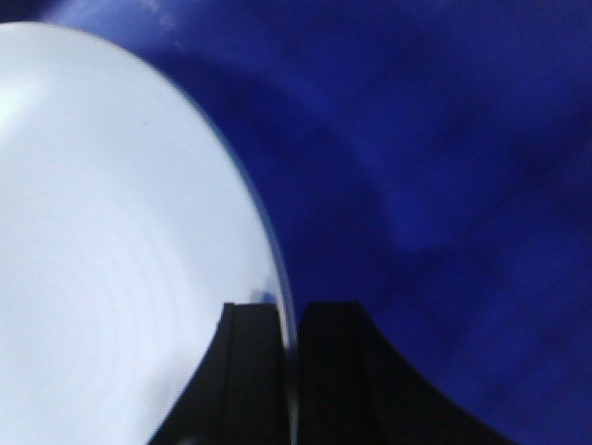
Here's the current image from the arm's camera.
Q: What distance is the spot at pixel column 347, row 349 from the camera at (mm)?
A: about 91 millimetres
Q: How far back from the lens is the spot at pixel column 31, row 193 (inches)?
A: about 6.1 inches
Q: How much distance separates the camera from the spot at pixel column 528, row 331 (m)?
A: about 0.170 metres
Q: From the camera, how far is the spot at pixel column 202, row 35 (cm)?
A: about 15.6 centimetres
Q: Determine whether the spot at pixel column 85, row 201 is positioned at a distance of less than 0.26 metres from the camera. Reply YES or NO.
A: YES
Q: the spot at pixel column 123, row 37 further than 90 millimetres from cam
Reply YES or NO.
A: YES
